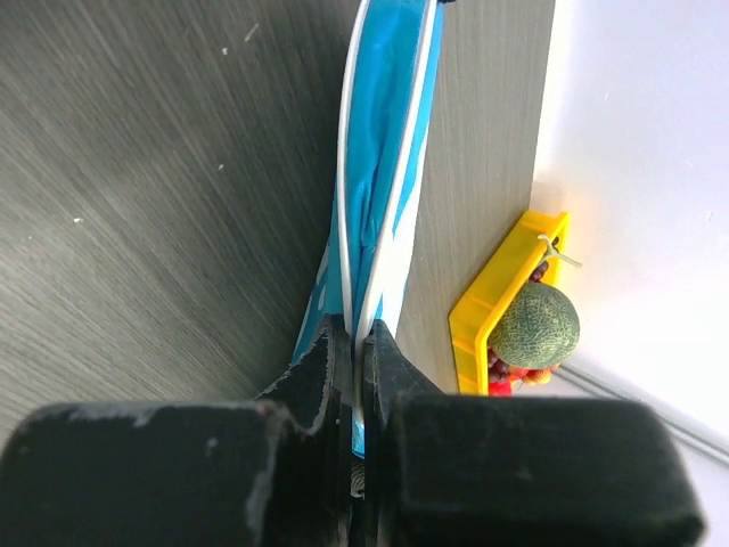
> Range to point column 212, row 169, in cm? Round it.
23 centimetres
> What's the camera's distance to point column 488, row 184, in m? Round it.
0.52 metres
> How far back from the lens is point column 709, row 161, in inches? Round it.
20 inches
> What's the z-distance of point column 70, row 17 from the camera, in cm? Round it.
16 centimetres
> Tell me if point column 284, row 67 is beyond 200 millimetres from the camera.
yes
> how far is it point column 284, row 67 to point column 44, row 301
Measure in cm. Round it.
16 centimetres
